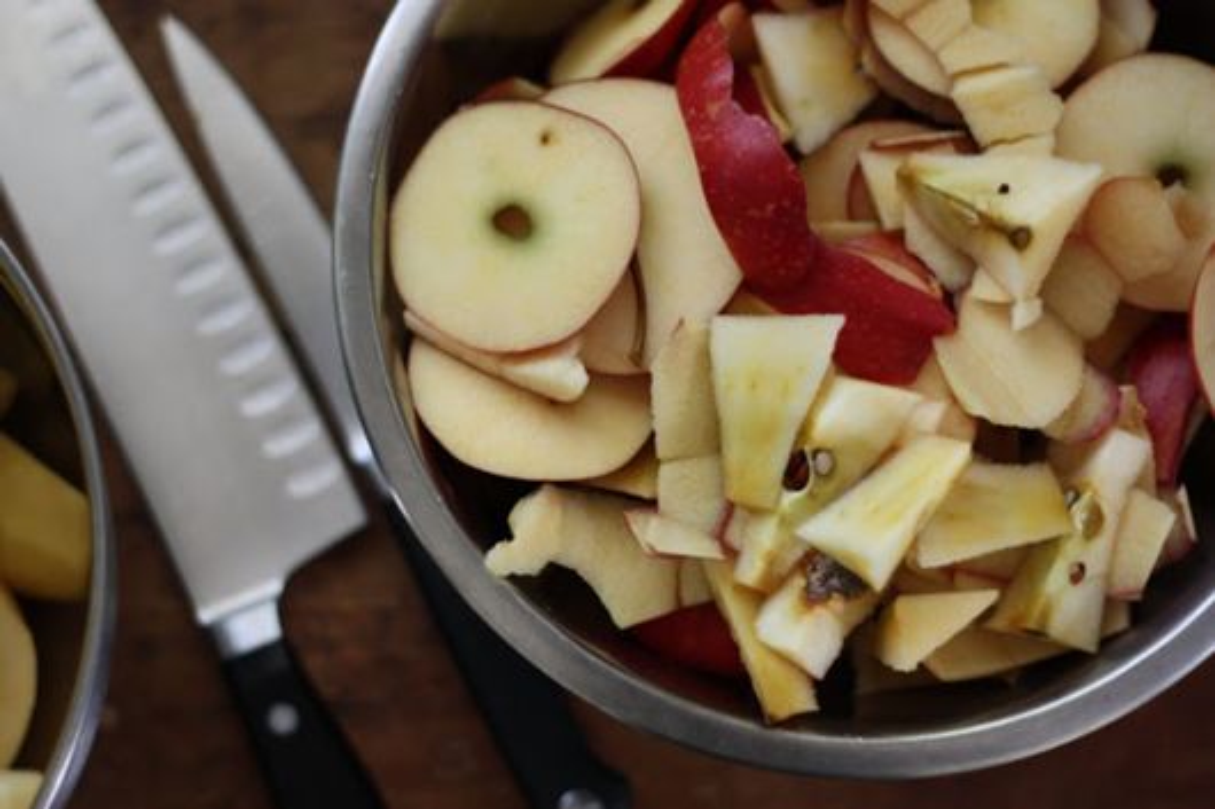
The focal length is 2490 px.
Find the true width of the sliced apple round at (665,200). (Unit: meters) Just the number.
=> 0.063
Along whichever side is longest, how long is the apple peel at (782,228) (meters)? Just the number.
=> 0.095
